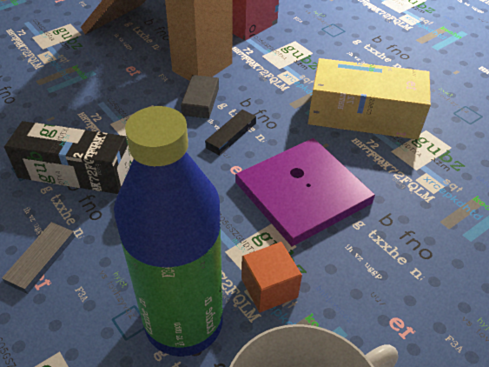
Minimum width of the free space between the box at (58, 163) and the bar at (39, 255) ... 4.8cm
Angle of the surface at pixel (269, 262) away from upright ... 90 deg
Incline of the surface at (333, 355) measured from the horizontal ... 85 deg
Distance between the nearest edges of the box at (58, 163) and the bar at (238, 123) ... 7.5cm
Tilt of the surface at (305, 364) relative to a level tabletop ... 84 deg
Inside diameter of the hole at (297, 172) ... 1.3cm
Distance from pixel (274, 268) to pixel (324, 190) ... 11.2cm
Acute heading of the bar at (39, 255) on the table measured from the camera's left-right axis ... 65 deg
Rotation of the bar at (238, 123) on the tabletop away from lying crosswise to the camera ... 53 deg
